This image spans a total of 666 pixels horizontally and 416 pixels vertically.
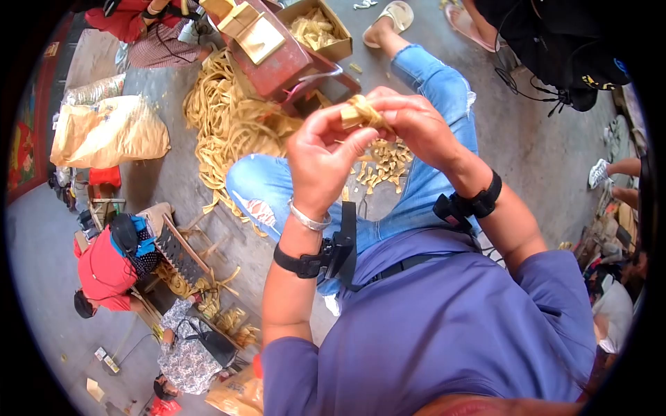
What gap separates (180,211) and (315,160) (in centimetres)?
130.0

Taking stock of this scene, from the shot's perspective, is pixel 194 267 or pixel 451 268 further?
pixel 194 267

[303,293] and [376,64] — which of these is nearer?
[303,293]

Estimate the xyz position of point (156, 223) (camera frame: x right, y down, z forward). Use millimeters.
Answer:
(-1021, 111, 943)

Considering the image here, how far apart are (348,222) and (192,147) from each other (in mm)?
965

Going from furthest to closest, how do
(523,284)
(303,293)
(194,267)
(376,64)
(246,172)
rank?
(194,267) > (376,64) > (246,172) > (303,293) > (523,284)

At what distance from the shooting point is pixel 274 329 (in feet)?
0.884

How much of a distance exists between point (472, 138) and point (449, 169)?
0.728 ft

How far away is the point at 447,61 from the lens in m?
0.573

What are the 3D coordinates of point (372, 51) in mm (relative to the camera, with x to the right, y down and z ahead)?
(160, -574, 640)

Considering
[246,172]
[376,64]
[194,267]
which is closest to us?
[246,172]

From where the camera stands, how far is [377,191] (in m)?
0.813

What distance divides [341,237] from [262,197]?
164 mm

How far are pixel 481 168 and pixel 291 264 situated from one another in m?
0.266

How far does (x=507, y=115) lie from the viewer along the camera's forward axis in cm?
59.8

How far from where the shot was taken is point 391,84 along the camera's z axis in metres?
0.670

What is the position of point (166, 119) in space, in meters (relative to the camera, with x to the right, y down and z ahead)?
(-0.976, -0.505, 0.919)

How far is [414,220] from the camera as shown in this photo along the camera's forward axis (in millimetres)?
378

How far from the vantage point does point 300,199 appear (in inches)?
8.88

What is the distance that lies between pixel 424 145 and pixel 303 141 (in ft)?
0.417

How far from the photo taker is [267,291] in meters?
0.276

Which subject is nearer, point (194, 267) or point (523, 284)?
point (523, 284)

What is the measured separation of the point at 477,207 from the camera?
229 mm
